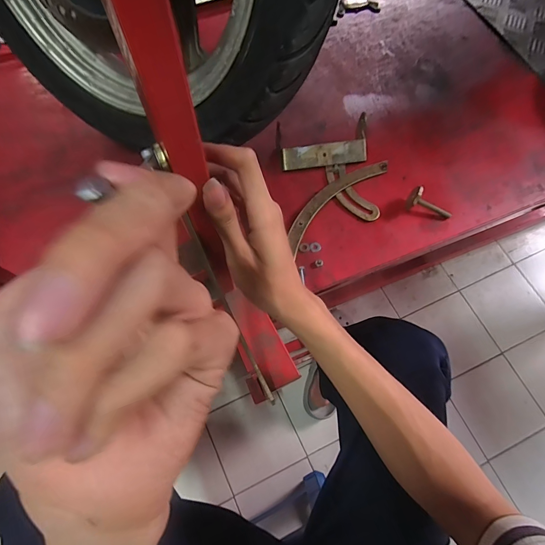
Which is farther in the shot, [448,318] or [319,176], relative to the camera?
[448,318]

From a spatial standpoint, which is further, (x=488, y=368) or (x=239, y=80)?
(x=488, y=368)

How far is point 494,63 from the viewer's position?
2.030 feet

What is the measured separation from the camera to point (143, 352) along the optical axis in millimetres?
79

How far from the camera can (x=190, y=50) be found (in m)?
0.408

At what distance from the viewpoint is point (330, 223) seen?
46.8cm

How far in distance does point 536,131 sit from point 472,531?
23.38 inches

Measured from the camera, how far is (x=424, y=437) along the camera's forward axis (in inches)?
10.69

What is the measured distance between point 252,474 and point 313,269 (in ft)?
1.992

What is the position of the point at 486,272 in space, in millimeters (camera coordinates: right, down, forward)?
(640, 9, 991)

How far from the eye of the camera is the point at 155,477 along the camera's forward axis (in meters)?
0.098

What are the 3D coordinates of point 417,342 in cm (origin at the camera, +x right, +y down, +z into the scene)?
(15.4, 7.7, 34.5)

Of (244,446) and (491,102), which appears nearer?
(491,102)

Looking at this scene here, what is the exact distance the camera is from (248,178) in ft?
0.766

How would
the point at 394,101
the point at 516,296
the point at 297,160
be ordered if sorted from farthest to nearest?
the point at 516,296, the point at 394,101, the point at 297,160

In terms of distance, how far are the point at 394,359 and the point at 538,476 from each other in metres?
0.792

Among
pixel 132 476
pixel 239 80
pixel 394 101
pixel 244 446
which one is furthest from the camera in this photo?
pixel 244 446

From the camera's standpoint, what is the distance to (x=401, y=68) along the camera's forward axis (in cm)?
61.3

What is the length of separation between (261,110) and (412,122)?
0.999ft

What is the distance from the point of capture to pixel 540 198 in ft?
1.620

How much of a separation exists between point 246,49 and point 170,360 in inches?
14.00

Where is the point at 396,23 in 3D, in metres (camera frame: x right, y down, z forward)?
(0.232, -0.462, 0.662)

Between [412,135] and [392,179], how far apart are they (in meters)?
0.098
